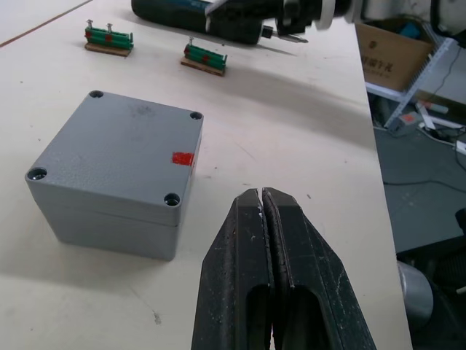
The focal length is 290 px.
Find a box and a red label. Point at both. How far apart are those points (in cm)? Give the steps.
Box: pixel (109, 184), depth ≈ 13.2 cm
Red label: pixel (182, 158), depth ≈ 15.4 cm
Offset in the image plane ≈ 3.3 cm
Depth offset = 15.4 - 13.2 = 2.2 cm
Total distance = sqrt(offset in the image plane^2 + depth offset^2) = sqrt(3.3^2 + 2.2^2) = 4.0 cm
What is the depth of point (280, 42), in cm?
41.7
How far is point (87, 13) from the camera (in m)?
0.346
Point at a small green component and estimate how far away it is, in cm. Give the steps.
Pixel: (196, 54)
Edges: (184, 50), (225, 63)
Span in the image = sqrt((225 - 184)^2 + (63 - 50)^2) = 43 px
Physical span ≈ 4.6 cm
Depth = focal length * physical span / span in the image = 290 * 4.6 / 43 = 31.0 cm
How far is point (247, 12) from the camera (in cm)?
28.3
